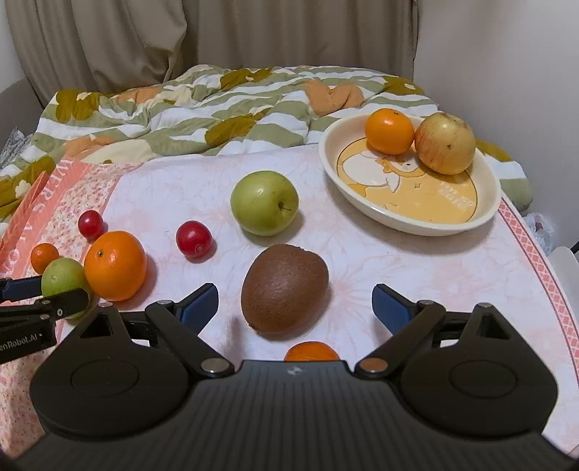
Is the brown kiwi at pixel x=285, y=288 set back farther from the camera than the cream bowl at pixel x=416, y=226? No
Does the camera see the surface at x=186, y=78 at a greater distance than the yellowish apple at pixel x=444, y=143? Yes
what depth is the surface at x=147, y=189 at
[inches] Somewhere near 11.1 in.
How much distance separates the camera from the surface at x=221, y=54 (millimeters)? Maybe 1138 mm.
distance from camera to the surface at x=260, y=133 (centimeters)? The surface at x=260, y=133 sits about 60.1 cm away.
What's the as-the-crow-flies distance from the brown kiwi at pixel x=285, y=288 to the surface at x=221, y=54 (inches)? The distance is about 54.4 in.
